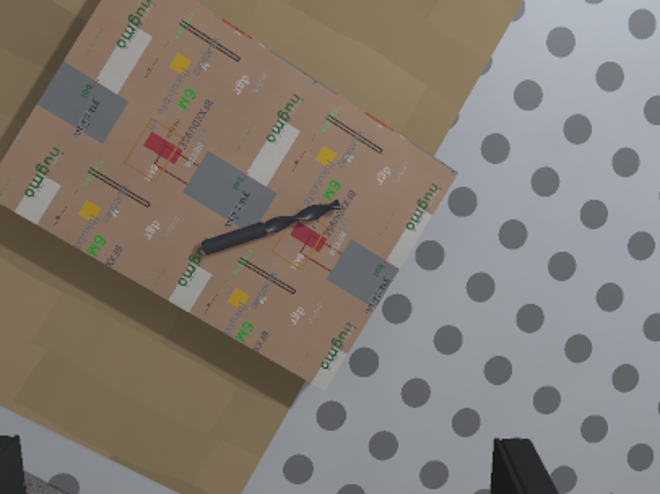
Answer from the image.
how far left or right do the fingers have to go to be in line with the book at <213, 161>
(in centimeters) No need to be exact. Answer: Probably 5 centimeters to the left.
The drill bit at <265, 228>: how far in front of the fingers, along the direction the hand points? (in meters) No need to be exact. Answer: 0.27 meters along the approach axis.
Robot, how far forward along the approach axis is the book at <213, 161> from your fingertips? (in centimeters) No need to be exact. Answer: Around 28 centimeters to go.
